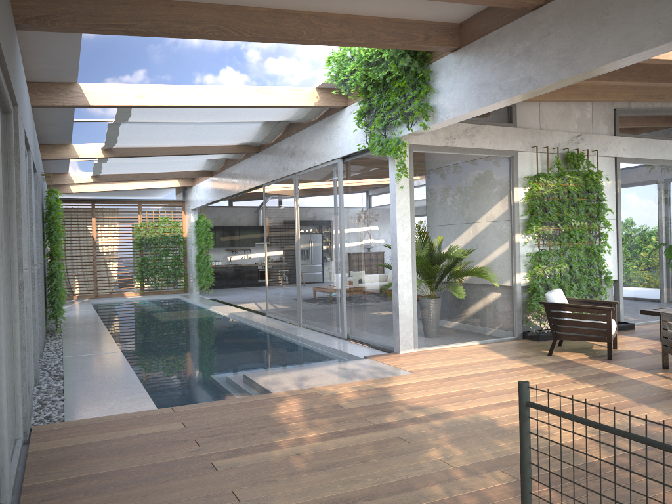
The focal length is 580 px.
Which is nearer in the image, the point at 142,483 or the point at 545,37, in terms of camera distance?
the point at 142,483

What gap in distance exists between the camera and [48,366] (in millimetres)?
7176

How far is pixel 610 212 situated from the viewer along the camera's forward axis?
901 centimetres

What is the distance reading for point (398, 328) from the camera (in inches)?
289

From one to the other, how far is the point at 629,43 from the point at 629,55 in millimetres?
86

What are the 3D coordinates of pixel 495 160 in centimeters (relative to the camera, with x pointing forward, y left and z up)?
(807, -221, 127)

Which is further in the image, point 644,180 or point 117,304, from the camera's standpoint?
point 117,304

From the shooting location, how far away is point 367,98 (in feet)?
25.2

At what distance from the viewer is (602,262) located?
28.1ft

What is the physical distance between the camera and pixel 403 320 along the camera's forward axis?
7357 mm

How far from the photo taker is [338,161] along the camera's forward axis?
8.80 m

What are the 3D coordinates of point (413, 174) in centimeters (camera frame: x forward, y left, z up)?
(750, -100, 100)

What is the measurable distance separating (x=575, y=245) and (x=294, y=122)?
504cm

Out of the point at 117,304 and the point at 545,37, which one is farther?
the point at 117,304

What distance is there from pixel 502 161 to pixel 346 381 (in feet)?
13.3

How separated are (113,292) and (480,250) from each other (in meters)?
14.1

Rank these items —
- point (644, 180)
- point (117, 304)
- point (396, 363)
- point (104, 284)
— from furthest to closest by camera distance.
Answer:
point (104, 284) > point (117, 304) > point (644, 180) > point (396, 363)

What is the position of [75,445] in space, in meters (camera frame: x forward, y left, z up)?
(4.13, 1.85, -1.38)

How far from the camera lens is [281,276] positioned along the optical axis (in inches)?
441

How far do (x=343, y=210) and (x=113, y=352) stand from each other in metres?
3.85

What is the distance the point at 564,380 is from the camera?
569 centimetres

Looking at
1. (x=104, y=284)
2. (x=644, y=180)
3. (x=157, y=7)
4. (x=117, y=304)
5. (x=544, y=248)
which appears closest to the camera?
(x=157, y=7)

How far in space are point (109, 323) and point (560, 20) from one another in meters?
10.3
